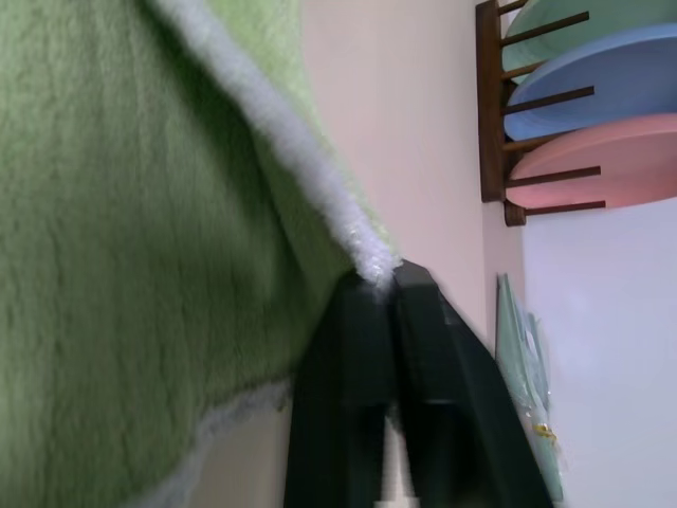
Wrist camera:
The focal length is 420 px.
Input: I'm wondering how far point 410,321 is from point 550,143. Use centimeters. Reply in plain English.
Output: The Euclidean distance from point 550,143 to point 410,321 measures 37.8 cm.
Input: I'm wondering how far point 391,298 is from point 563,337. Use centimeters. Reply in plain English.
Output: The Euclidean distance from point 563,337 to point 391,298 measures 51.8 cm.
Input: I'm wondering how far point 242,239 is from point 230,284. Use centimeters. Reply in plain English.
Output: The Euclidean distance from point 230,284 to point 242,239 measures 1.0 cm.
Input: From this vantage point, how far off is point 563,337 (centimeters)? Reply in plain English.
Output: The depth at point 563,337 is 50.7 cm.
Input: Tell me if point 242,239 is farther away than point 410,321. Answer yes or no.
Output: Yes
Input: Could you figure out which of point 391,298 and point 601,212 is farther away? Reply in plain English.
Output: As for point 391,298 and point 601,212, the farther away is point 601,212.
